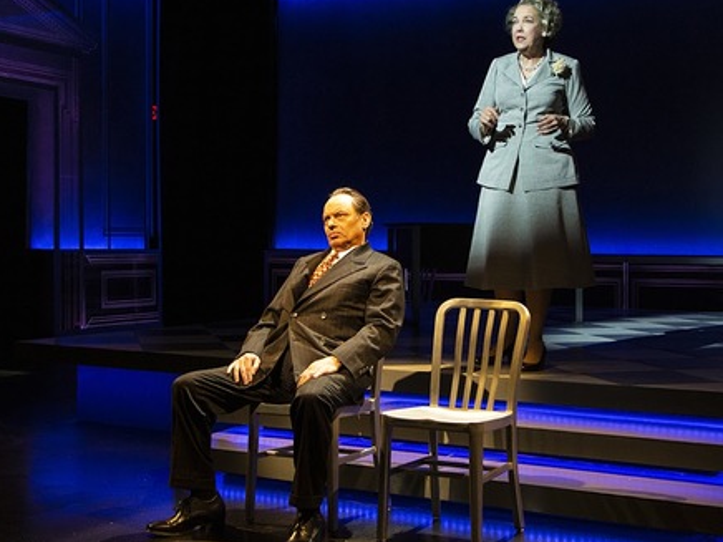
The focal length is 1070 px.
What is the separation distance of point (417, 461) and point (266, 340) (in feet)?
2.17

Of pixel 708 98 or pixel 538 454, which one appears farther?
pixel 708 98

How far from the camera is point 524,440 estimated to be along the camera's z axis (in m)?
4.02

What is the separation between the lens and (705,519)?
3366mm

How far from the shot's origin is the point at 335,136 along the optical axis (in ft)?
33.2

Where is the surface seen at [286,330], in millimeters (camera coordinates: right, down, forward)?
(-262, 207, 3713)

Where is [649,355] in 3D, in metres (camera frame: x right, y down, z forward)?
(1.36, 0.40, 5.04)

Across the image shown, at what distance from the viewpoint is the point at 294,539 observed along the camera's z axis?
127 inches

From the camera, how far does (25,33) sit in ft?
27.8

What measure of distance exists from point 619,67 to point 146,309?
463cm

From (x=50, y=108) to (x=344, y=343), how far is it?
19.8 ft

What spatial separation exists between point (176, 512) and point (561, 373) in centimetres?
166

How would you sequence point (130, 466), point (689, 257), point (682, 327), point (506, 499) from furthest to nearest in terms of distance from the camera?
point (689, 257) > point (682, 327) > point (130, 466) > point (506, 499)

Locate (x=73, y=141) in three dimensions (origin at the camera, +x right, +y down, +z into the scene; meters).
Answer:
(-2.42, -1.09, 8.97)

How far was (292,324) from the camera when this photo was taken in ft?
12.1

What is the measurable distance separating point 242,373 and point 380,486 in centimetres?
60

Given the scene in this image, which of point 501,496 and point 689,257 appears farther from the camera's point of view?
point 689,257

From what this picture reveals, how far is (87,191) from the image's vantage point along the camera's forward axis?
9.12 m

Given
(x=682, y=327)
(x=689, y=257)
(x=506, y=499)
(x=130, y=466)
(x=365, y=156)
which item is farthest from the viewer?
(x=365, y=156)

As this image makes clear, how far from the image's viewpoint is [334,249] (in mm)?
3747

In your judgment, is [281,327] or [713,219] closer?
[281,327]

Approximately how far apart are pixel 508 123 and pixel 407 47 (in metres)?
5.76

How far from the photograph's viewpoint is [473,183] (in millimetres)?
9465
